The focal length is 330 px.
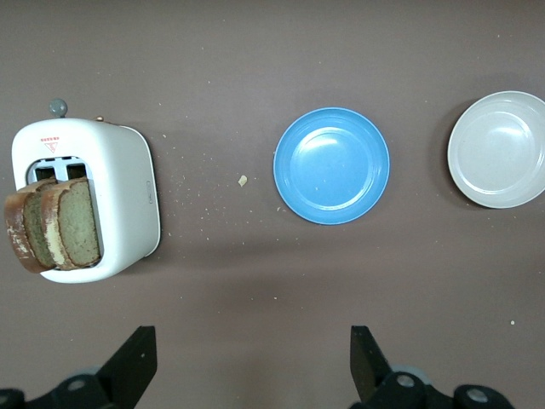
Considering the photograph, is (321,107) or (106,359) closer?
(321,107)

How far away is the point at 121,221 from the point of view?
0.451m

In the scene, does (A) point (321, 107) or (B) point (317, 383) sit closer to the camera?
(A) point (321, 107)

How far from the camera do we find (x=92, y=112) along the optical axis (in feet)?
1.887

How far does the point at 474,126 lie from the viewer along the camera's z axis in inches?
22.34

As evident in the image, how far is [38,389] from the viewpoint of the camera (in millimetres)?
647

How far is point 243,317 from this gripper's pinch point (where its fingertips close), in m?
0.486

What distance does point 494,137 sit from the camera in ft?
1.864

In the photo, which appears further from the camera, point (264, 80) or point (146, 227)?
point (264, 80)

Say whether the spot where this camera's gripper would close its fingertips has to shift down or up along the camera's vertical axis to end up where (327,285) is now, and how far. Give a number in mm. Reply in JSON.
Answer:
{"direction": "down", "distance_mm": 83}

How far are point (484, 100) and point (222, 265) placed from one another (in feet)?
1.786

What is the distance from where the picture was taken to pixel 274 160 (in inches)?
22.21

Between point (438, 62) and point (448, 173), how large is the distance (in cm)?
19.3

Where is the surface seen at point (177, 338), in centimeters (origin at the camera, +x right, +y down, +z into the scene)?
(-18.8, 25.1, 63.2)

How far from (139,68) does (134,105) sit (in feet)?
0.205

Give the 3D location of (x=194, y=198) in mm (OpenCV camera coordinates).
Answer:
(-146, -18, 595)

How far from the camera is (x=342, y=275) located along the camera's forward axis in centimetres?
61.4

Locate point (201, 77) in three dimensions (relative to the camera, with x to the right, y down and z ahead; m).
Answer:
(-0.128, -0.226, 0.568)

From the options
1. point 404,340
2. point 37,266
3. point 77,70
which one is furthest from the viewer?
point 404,340

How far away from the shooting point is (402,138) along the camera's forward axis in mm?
583

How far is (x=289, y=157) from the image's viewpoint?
1.881 feet

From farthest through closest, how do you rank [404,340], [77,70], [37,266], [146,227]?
[404,340]
[77,70]
[146,227]
[37,266]

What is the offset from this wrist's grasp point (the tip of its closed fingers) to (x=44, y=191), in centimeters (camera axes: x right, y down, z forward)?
(-27.7, -8.3, 24.4)

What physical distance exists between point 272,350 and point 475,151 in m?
0.517

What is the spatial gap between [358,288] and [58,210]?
0.494 metres

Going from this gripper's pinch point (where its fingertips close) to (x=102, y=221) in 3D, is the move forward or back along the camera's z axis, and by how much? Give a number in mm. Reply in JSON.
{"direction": "forward", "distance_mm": 272}

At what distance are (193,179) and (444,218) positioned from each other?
0.462 m
